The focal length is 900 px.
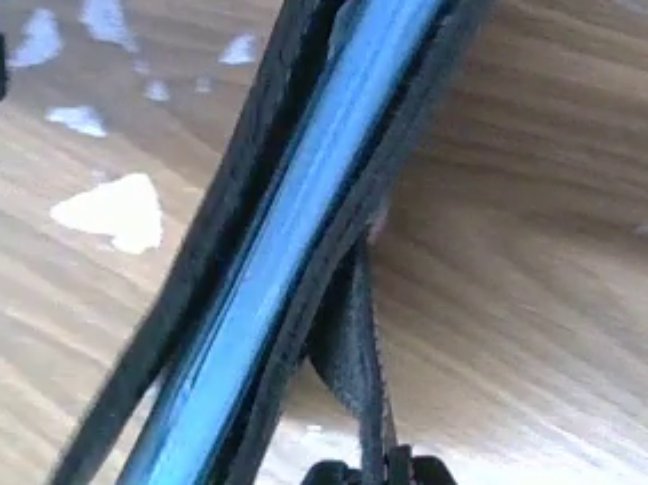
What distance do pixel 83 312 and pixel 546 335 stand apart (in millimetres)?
115

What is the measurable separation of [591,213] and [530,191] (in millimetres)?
12

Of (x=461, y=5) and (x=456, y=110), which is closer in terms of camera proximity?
(x=461, y=5)

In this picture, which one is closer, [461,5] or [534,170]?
[461,5]

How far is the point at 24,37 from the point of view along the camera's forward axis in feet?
0.767

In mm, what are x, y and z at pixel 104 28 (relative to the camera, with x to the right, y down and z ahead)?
(-53, -52, 218)

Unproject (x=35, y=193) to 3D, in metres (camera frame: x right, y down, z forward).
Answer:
(-0.072, -0.013, 0.230)

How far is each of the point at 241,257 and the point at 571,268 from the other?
0.226 feet

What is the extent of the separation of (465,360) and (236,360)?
2.66 inches

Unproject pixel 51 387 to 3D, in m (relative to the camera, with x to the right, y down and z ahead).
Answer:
(-0.066, 0.035, 0.225)

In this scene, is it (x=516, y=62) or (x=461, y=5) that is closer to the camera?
(x=461, y=5)

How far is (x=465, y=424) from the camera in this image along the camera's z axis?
0.543 ft

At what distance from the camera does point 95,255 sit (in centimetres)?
21.8

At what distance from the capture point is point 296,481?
7.31 inches

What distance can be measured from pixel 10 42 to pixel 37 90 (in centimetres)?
1.7

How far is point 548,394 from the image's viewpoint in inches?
6.18

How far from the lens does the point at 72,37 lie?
0.224 meters

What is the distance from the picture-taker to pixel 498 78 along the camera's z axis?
0.163 meters

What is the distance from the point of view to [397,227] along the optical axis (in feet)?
0.570

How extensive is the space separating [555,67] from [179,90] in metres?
0.088

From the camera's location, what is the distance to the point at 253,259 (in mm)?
110
